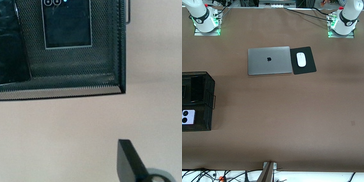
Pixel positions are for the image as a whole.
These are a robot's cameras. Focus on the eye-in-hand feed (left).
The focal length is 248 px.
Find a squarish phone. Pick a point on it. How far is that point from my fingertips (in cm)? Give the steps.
Where the fingertips would meet: at (47, 145), depth ~ 16.4 cm
Squarish phone: at (66, 20), depth ~ 37.3 cm
Ahead = object depth - fingertip depth = 37.3 - 16.4 = 20.9 cm
Right of the fingertips ~ 1.6 cm
Down from the fingertips ~ -11.3 cm
Total distance = sqrt(ahead**2 + right**2 + down**2) = sqrt(20.9**2 + 1.6**2 + (-11.3)**2) = 23.8 cm
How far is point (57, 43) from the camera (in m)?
0.383
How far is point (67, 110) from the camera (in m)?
0.565
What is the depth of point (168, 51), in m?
0.523
